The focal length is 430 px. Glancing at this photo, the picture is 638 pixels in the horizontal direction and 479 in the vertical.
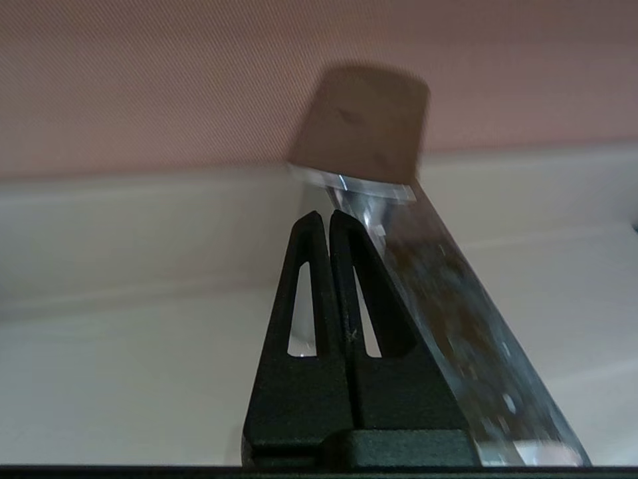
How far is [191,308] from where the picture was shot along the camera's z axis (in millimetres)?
275

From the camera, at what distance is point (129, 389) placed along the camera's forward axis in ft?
0.762

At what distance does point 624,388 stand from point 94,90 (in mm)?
368

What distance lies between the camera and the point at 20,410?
0.214m

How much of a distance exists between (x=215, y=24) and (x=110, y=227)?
122mm

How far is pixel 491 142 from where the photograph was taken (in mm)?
296

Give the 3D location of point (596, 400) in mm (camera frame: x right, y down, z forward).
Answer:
(184, 107, 297)

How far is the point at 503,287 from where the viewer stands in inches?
13.04

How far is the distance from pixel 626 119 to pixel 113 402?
385 mm

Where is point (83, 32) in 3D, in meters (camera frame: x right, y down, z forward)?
(-0.102, -0.089, 0.179)

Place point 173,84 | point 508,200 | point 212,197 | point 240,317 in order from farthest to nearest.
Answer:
point 508,200 → point 240,317 → point 212,197 → point 173,84

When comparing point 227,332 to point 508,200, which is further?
point 508,200

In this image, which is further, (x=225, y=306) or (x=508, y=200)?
(x=508, y=200)

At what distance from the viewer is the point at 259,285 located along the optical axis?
11.74 inches

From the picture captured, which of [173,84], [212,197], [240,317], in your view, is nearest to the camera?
[173,84]

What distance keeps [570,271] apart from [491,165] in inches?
4.81

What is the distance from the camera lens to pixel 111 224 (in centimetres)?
23.4

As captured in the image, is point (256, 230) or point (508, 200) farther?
point (508, 200)

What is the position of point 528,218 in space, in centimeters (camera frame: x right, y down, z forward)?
(16.3, -1.6, 34.8)

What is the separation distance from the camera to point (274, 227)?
27.1cm

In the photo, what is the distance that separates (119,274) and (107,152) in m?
0.079

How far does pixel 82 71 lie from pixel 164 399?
173 millimetres

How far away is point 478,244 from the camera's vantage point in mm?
353
